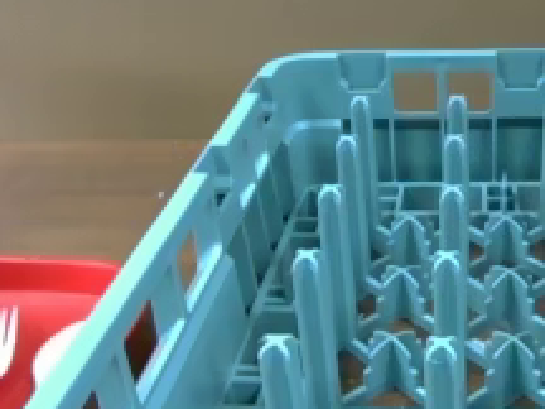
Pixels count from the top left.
(1) How much more distant than pixel column 334, row 203 is pixel column 397, row 208? No need to be exact.
Solution: In this image, pixel column 397, row 208 is behind pixel column 334, row 203 by roughly 12 centimeters.
(2) i need the depth for pixel column 442, row 309
No need to be exact.
Solution: In this image, the depth of pixel column 442, row 309 is roughly 36 centimeters.
(3) Figure out whether pixel column 392, row 132 or pixel column 157, row 400 is nearer the camera.
Solution: Between pixel column 157, row 400 and pixel column 392, row 132, the one closer to the camera is pixel column 157, row 400.
(4) Which one is less deep in the scene, pixel column 162, row 347 or pixel column 470, row 102?
Solution: Between pixel column 470, row 102 and pixel column 162, row 347, the nearer to the camera turns out to be pixel column 162, row 347.
(5) What's the 3D distance pixel column 470, row 102 to pixel column 397, row 208? No need to be exact.
Solution: The estimated distance from pixel column 397, row 208 to pixel column 470, row 102 is 8 centimeters.
(6) Could you tell me how far apart pixel column 392, row 132 and pixel column 334, row 203 really are? No need to be exact.
Solution: In the real scene, pixel column 392, row 132 and pixel column 334, row 203 are separated by 15 centimeters, point to point.
